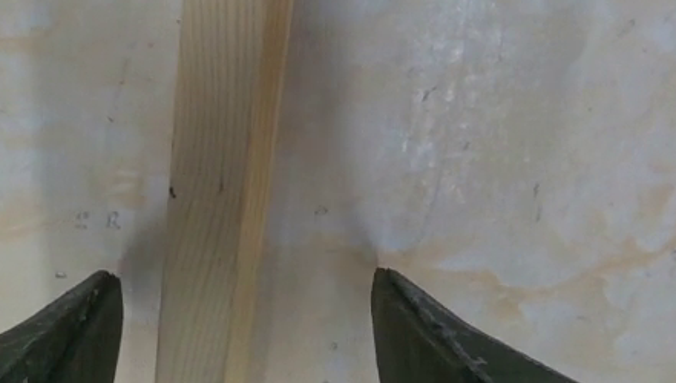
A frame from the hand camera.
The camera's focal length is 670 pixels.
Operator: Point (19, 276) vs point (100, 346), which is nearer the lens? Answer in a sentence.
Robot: That would be point (100, 346).
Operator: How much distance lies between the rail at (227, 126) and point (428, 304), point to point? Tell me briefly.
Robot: roughly 0.055m
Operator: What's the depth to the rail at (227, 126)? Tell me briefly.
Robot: 0.139m or so.
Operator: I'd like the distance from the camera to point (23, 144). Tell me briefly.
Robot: Looks like 0.136m.
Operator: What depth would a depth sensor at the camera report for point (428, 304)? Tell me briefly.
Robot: About 0.123m from the camera.
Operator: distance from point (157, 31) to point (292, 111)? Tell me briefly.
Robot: Approximately 0.032m.
